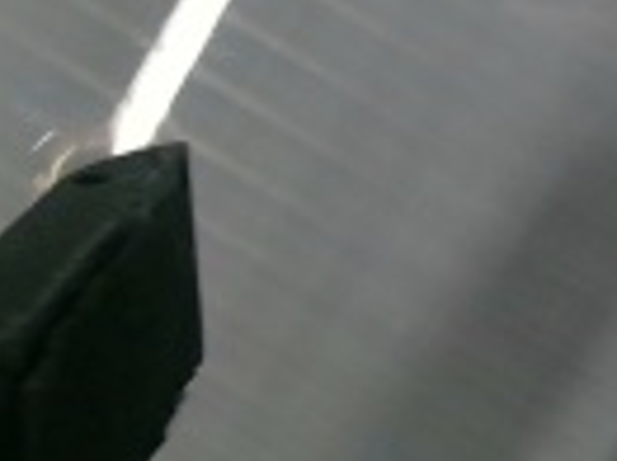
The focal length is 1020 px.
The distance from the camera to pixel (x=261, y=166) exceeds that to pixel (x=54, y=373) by 9.2 cm.
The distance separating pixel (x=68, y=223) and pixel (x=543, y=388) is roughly 9.6 cm.
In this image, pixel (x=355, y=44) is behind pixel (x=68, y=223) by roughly 7.2 cm.
